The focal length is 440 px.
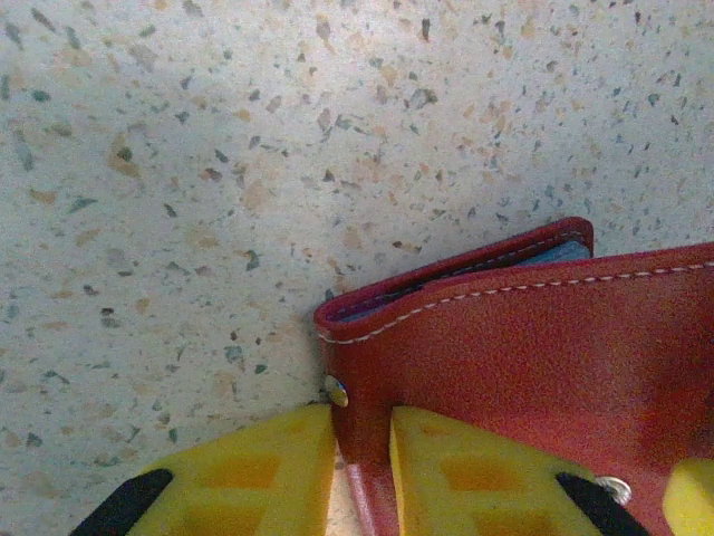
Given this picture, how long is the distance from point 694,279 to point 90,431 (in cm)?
10.8

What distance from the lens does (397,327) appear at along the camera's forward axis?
0.256 ft

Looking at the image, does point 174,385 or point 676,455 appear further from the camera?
point 676,455

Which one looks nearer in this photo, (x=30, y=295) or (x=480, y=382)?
(x=30, y=295)

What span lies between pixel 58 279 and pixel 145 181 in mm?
20

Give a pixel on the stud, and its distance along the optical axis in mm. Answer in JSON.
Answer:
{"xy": [336, 391], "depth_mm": 82}

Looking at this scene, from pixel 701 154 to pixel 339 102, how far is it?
0.380ft

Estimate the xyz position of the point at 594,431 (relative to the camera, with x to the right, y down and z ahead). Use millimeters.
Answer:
(51, 35, 93)

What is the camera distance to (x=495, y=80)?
89mm

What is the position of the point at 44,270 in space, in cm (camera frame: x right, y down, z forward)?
(-4.6, 0.1, 6.3)

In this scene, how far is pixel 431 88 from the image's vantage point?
0.083m

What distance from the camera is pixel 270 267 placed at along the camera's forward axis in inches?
3.09

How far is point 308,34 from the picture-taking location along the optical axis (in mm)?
71

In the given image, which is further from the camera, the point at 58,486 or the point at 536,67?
the point at 536,67

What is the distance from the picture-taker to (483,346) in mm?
84

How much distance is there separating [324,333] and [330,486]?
0.038 metres

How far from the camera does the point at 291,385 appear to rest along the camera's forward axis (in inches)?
3.41

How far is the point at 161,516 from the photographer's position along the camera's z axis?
53 mm
